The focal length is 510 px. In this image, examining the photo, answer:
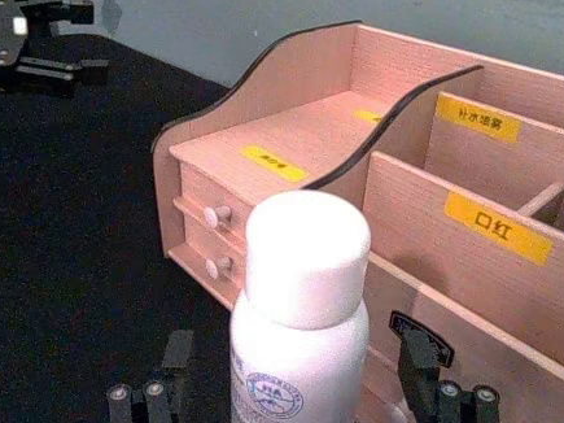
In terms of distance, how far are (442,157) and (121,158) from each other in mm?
300

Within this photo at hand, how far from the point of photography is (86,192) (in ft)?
1.386

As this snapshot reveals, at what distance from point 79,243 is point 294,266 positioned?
0.276m

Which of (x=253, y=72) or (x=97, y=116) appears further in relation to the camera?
(x=97, y=116)

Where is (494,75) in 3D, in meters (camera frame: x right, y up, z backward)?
(0.135, 0.086, -0.320)

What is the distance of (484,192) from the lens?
0.298m

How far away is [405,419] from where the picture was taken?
22.9 cm

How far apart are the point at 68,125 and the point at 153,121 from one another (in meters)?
0.089

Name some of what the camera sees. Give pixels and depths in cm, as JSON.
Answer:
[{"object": "round logo", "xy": [276, 397], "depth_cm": 15.3}]

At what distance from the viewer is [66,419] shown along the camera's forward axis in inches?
9.81

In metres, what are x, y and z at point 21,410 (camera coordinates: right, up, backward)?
(-0.128, -0.098, -0.252)

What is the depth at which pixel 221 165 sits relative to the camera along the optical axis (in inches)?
11.75

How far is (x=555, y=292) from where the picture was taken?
0.730 ft

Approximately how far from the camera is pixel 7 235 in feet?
1.206

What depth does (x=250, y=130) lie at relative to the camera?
339mm

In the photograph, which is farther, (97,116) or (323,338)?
(97,116)

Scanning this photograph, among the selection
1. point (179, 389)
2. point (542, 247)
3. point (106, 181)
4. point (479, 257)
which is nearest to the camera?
point (179, 389)

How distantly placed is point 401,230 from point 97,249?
0.212 meters
